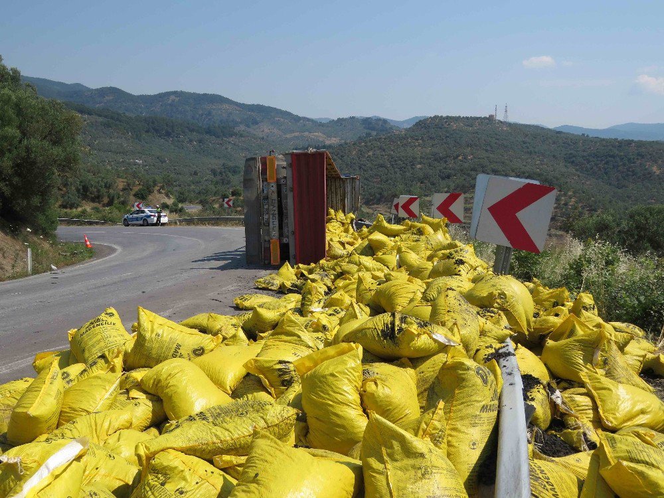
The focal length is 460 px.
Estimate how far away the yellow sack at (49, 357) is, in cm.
357.6
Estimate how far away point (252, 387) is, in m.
2.90
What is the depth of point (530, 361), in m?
3.10
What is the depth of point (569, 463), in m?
2.18
